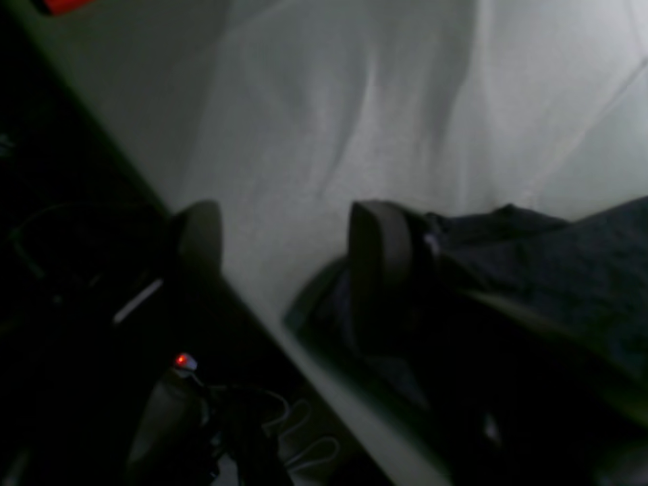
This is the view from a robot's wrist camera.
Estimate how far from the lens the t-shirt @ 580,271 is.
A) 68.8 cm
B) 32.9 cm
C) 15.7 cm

B

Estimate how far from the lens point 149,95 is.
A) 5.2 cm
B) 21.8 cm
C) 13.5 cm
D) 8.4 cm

B

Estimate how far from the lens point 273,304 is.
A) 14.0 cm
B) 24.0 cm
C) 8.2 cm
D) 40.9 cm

B

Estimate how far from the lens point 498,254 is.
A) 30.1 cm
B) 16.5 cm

A

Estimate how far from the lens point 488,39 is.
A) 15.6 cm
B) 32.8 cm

B

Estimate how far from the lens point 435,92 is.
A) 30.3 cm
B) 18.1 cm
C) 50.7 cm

A

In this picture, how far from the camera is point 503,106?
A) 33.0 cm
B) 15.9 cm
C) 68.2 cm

A

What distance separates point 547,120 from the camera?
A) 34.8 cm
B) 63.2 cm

A

